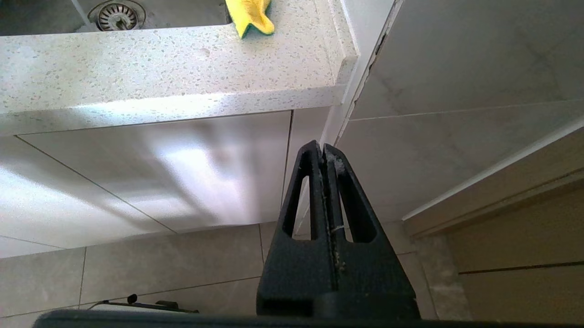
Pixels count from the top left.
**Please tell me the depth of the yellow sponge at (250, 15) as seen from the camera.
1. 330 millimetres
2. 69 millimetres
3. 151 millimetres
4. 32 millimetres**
1.

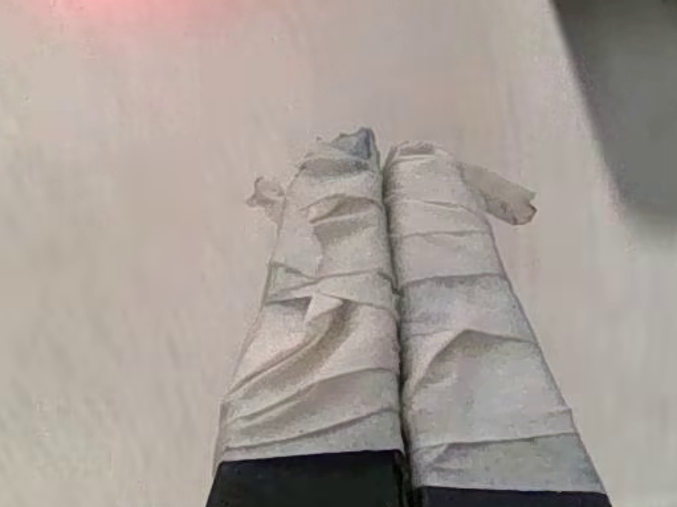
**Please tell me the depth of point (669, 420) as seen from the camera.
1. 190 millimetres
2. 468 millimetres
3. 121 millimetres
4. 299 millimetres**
4.

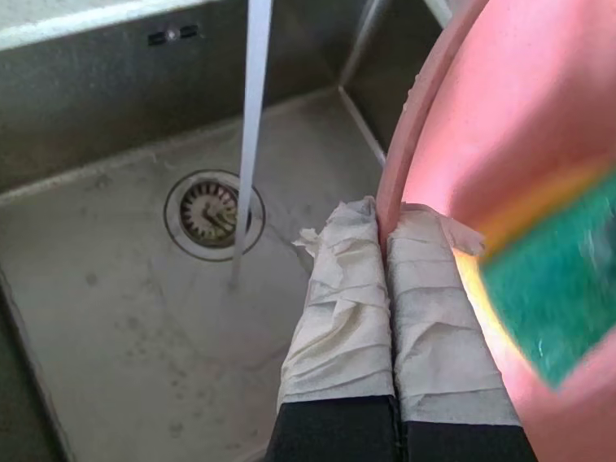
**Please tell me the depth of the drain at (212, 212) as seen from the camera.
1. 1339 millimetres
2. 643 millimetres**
2.

